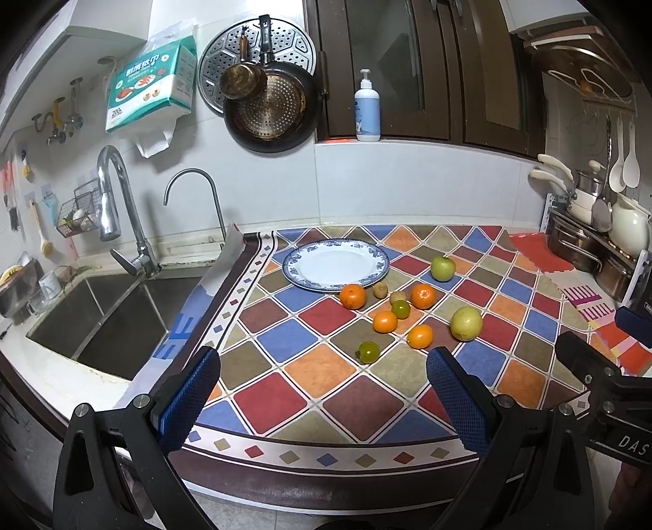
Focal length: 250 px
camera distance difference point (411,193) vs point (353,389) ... 30.5 cm
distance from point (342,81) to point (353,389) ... 65.6 cm
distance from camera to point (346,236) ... 60.2 cm
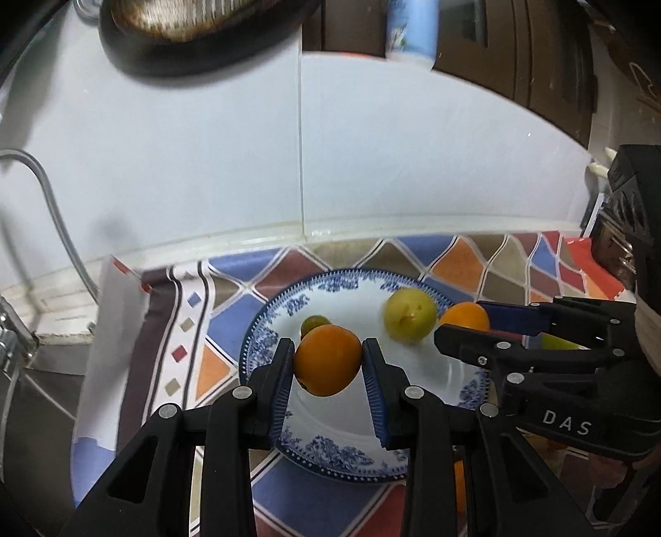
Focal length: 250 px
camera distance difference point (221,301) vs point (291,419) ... 10.3 cm
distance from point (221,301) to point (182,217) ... 10.3 cm
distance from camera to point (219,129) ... 19.2 cm
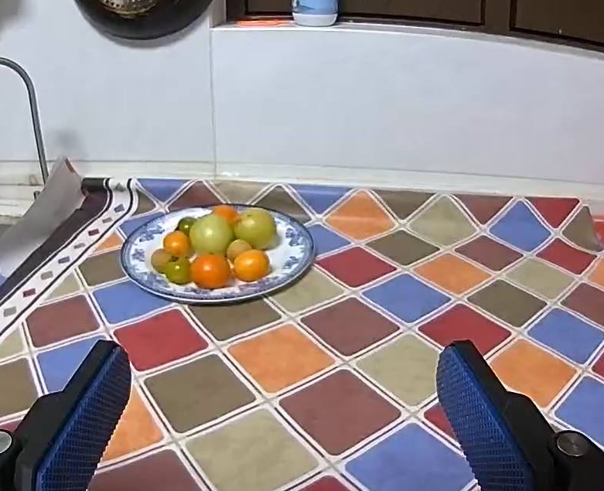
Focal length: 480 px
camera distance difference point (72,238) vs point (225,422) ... 23.9 cm
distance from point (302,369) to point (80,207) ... 43.7 cm
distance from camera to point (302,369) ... 37.9 cm
